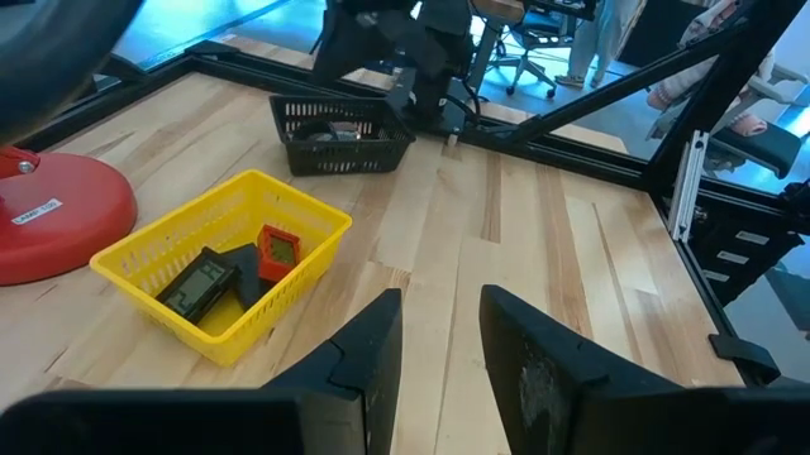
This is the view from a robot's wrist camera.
**what is distance of the yellow tray at (218, 221) to the camera**
0.354 m.

**How far laterally do the gripper fingers have to travel to be aligned with the yellow tray at (218, 221)?**
0.175 m left.

**Tell me whether the black basket at (372, 153) sits left of the fingers. Yes or no?**
Yes.

**how far in front of the tool tip is the black basket at (372, 153), along the approach**
0.392 m.

